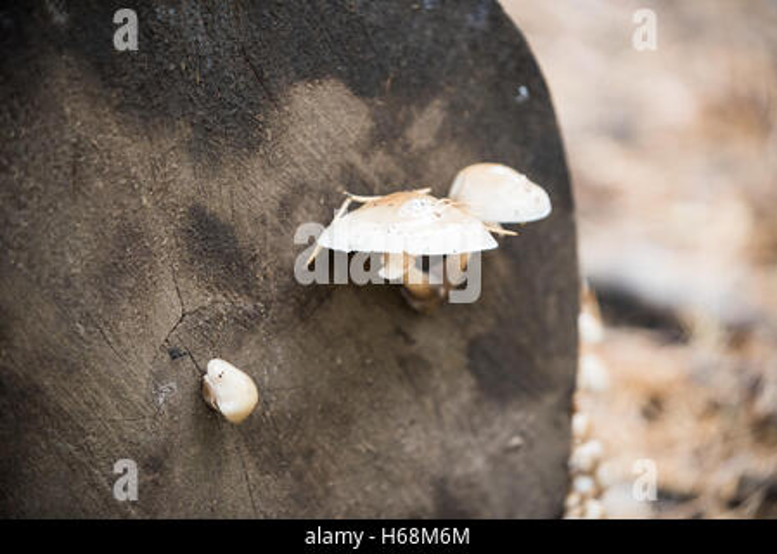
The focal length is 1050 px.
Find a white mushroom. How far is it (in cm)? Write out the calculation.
Pixel: (407, 234)
Endpoints: (324, 231), (495, 241)
Size in the image = √((495 − 324)² + (241 − 231)²) = 171 px
Physical size ≈ 4.9 cm
Depth = focal length × physical size ÷ size in the image = 1050 × 4.9 ÷ 171 = 30.1 cm
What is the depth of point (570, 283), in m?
0.384
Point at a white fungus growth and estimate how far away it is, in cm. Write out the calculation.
Pixel: (499, 194)
Endpoints: (454, 182), (551, 208)
Size in the image = √((551 − 454)² + (208 − 182)²) = 100 px
Physical size ≈ 3.1 cm
Depth = focal length × physical size ÷ size in the image = 1050 × 3.1 ÷ 100 = 32.5 cm
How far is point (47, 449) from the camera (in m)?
0.289
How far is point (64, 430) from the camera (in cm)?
29.1
